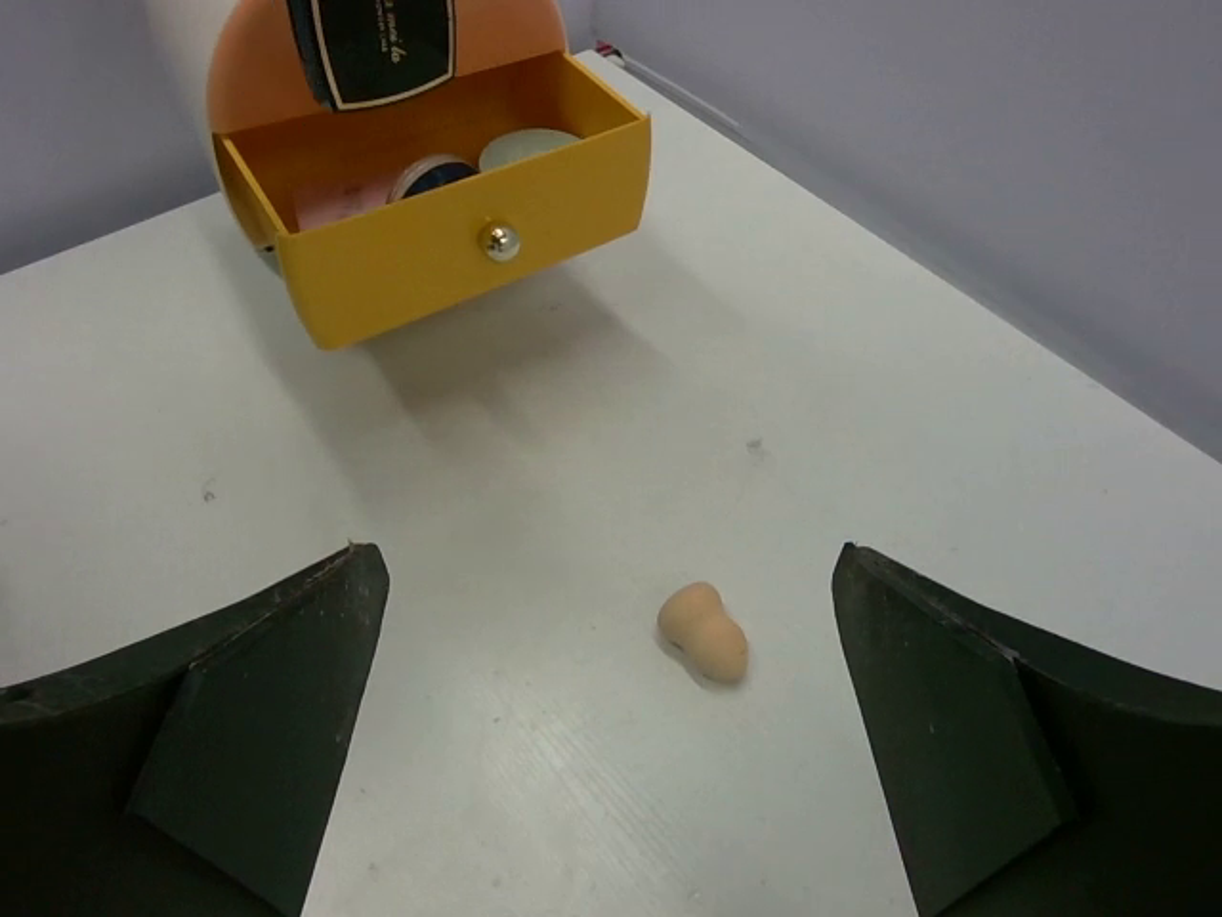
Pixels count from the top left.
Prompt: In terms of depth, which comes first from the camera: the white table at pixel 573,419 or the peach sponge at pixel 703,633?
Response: The peach sponge.

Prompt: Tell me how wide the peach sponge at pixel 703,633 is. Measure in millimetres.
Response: 34 mm.

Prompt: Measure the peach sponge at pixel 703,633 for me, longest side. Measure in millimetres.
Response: 59 mm.

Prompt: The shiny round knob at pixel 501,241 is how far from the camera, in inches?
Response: 16.3 in.

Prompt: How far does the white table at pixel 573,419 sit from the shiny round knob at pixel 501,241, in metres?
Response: 0.146 m.

